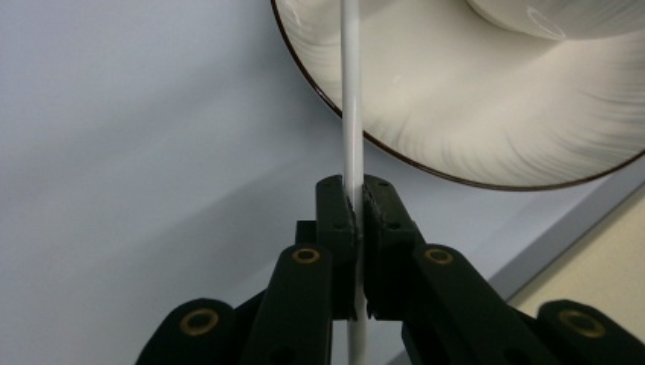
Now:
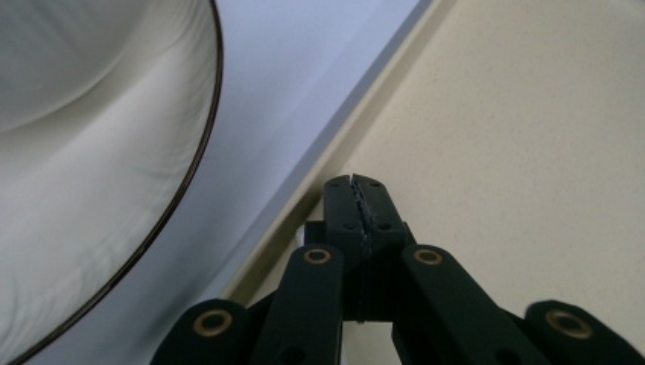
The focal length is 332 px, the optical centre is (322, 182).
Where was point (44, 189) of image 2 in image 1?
[514, 85]
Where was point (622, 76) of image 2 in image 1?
out of view
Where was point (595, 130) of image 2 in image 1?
out of view
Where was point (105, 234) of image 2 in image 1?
[561, 128]
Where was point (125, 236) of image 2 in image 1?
[586, 133]
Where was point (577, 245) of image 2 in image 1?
out of view
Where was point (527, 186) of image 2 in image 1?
out of view
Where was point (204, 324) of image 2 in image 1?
on the gripper
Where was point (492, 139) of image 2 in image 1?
out of view
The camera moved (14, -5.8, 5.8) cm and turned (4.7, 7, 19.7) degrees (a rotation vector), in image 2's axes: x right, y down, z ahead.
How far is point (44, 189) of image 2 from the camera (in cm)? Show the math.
Same point in image 1: (514, 85)
Lens distortion: small
With the camera's turn undone = (514, 85) rotated by (-4.7, -7, -19.7) degrees = (425, 70)
Disparity in x = 425 - 44 = 381 px
Pixels from centre = 425 - 322 = 103 px
Depth = (focal length * move right - pixels from centre * move ahead) / disparity = (332 * 14 - 103 * 5.8) / 381 = (4648 - 597.4) / 381 = 4050.6 / 381 = 10.6 cm
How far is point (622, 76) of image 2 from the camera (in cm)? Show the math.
Same point in image 1: out of view, so can't triangulate
Depth ≈ 14.8 cm
